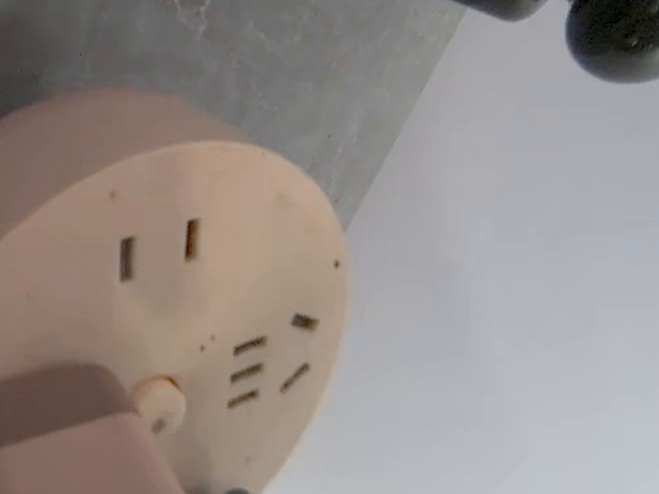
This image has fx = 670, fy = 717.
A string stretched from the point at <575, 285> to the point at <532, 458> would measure 5.2in.
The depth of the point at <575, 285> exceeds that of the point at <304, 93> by 12.6in.
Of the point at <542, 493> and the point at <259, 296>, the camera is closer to the point at <259, 296>.
